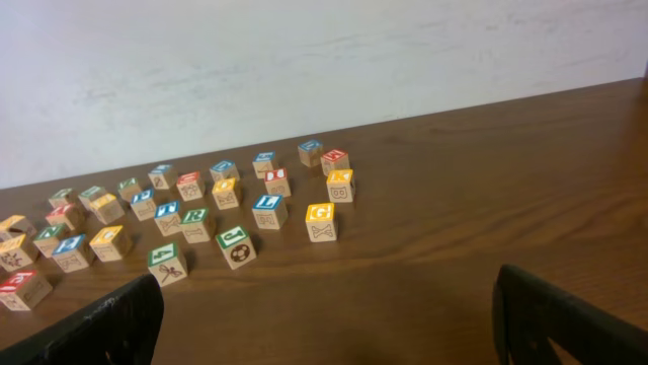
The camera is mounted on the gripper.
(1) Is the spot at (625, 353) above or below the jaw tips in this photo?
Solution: below
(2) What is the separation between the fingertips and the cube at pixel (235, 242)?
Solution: approx. 263mm
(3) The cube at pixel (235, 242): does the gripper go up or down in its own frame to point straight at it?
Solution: down
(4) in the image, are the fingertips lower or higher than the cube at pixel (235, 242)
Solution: lower
